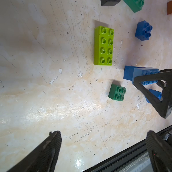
Say the depth of point (87,98). Measure in inches. No need to be exact. Answer: 8
The lime brick @ (103,46): less than 4 inches from camera? Yes or no? Answer: No
How far apart, point to point, are the lime brick @ (103,46) and point (10,116), in inches? No need to be exact. Answer: 7
Which has the lower depth value, point (37,47) or point (93,104)? Answer: point (37,47)
What's the z-distance of point (22,129) from the camera, in inches? No need to be exact. Answer: 7
